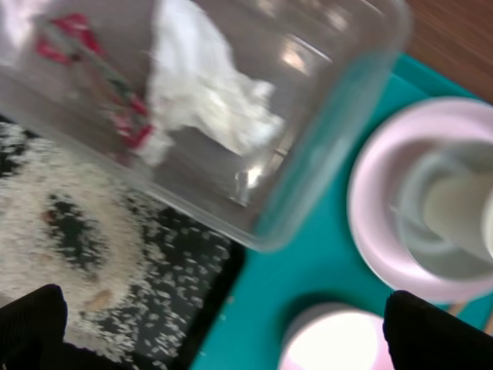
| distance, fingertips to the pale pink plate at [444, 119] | 12.3 in |
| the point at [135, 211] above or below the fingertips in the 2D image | above |
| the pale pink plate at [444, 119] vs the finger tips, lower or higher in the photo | higher |
